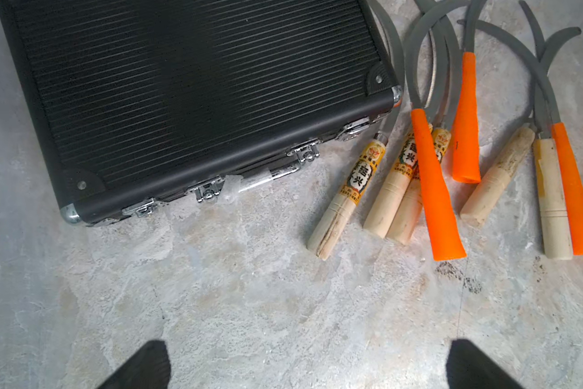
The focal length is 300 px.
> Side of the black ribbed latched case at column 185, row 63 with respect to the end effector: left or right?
Left.
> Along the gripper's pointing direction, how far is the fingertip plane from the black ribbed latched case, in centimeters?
Around 20.2 cm.
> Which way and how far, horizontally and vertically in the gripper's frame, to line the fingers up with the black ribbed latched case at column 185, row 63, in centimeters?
Left by 10.1 cm / up by 5.5 cm.
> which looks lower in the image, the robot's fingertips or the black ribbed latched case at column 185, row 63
The robot's fingertips.
